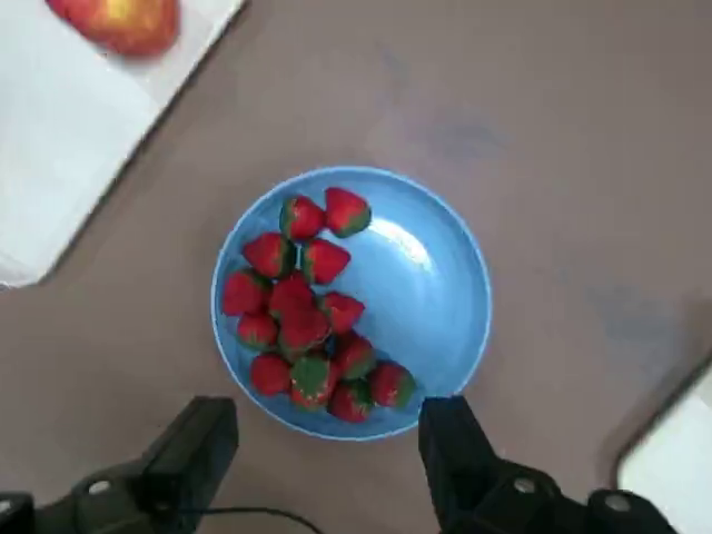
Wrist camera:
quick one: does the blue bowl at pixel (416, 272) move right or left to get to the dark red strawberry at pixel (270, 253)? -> left
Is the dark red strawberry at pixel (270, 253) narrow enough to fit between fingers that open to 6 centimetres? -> yes
